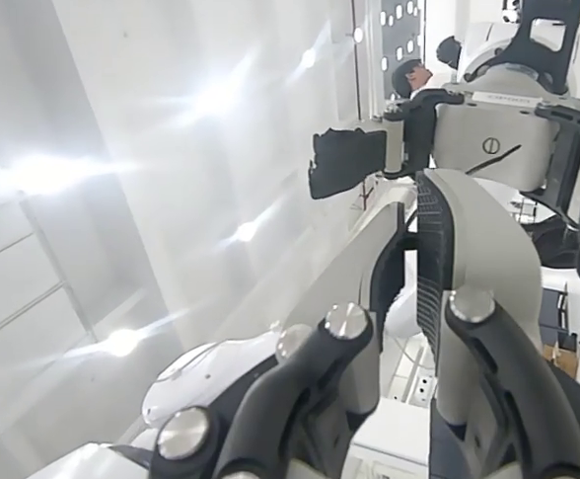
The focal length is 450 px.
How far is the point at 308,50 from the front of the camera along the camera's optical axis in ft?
16.79

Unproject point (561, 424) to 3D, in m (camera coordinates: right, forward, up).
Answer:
(0.042, 0.062, -0.029)

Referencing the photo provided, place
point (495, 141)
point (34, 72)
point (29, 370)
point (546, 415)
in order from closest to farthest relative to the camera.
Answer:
point (546, 415), point (495, 141), point (34, 72), point (29, 370)

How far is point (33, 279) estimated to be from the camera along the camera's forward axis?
3550 millimetres

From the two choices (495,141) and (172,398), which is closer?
(495,141)

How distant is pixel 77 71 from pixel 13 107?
0.45m

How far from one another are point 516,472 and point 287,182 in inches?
210.01

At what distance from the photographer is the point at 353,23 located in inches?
226.43

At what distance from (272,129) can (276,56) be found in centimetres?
78.8

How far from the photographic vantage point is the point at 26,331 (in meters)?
3.59

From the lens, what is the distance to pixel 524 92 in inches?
8.15

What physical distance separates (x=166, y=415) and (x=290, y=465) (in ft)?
1.67

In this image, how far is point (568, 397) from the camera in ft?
0.23

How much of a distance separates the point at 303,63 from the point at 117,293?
10.002ft

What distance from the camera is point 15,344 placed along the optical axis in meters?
3.57

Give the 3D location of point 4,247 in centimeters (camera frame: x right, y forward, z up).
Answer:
(-169.1, 338.0, -1.2)

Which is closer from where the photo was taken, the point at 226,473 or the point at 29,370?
the point at 226,473

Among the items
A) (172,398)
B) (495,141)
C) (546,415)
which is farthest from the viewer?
(172,398)

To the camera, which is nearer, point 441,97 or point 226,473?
point 226,473

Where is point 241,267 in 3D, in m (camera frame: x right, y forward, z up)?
(-0.433, 5.086, -0.266)

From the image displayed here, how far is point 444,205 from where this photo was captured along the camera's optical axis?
10.0 cm

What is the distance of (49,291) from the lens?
3.65 meters

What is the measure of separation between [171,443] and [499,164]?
179 mm
